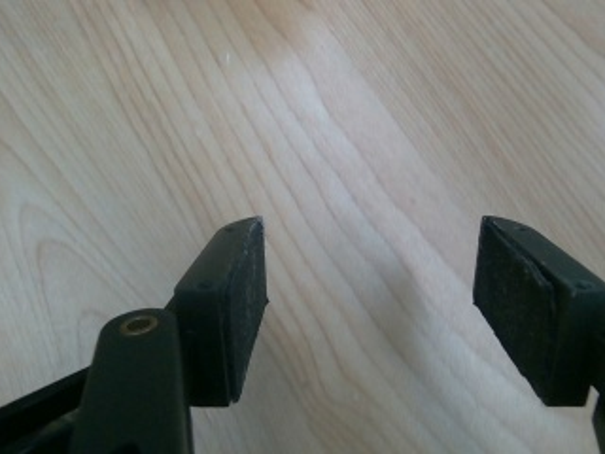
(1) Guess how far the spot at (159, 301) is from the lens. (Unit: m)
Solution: 0.146 m
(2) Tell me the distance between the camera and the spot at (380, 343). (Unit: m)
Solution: 0.138 m
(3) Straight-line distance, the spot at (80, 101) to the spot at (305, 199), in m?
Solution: 0.094 m
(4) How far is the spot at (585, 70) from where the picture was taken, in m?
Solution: 0.153 m
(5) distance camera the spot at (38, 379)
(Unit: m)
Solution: 0.144 m
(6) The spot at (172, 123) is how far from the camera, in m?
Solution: 0.159 m
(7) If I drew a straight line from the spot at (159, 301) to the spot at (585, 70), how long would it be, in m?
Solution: 0.183 m
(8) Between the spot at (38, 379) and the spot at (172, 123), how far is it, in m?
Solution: 0.098 m
